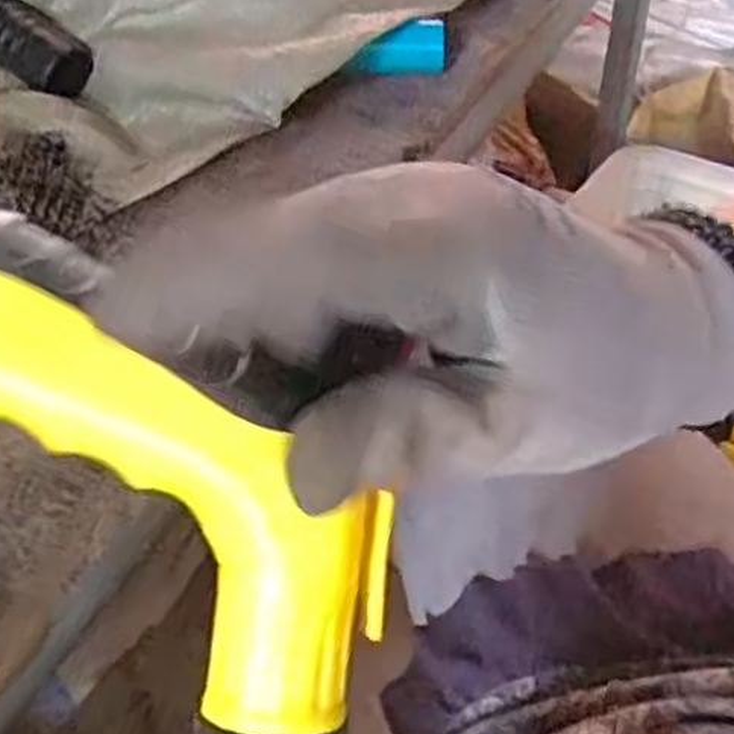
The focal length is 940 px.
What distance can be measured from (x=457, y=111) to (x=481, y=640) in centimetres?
28.5

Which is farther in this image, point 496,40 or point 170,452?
point 496,40

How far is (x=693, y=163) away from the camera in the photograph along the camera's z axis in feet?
3.172

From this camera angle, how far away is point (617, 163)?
38.59 inches

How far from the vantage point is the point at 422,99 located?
51.4 centimetres

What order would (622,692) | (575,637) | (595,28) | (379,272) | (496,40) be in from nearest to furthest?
(379,272), (622,692), (575,637), (496,40), (595,28)

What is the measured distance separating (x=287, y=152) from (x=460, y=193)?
0.925 feet

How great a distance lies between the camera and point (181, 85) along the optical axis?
0.494 metres

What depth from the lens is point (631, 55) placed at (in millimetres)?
1014

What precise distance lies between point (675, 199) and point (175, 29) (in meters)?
0.663

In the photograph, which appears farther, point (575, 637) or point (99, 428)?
point (575, 637)

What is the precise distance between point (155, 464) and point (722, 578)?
0.334 m

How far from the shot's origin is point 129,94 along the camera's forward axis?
20.02 inches

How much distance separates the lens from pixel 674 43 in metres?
1.457

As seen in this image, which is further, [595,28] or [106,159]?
[595,28]

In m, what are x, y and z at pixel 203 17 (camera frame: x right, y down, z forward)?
(-0.090, -0.192, 0.502)

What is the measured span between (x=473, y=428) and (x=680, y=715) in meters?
0.221

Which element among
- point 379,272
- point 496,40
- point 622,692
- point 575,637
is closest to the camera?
point 379,272

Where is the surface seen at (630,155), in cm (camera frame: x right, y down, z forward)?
(28.2, -22.7, 97.5)

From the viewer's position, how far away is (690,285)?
0.244 m

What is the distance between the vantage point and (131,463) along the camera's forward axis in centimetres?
20.9

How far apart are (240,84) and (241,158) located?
44 mm

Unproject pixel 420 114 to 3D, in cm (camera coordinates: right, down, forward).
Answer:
(3.0, -14.1, 51.0)
